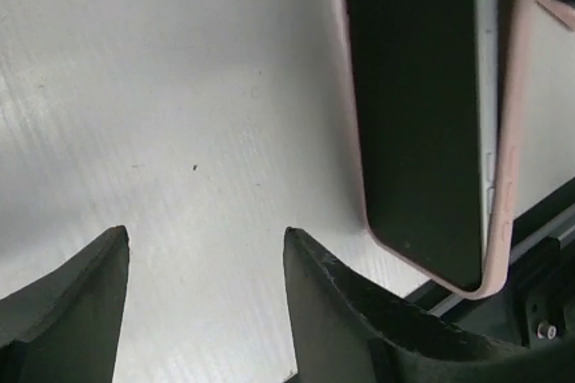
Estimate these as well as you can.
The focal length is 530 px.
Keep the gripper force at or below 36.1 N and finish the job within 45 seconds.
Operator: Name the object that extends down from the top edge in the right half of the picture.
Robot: a phone in a pink case
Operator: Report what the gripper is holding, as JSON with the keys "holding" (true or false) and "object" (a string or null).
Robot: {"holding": false, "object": null}
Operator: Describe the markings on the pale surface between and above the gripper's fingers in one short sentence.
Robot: The surface has faint streaks and a few small dark specks.
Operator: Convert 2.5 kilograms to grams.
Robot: 2,500 grams
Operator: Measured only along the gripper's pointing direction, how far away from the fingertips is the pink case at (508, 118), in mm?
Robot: 48 mm.
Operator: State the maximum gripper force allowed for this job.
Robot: 36.1 N
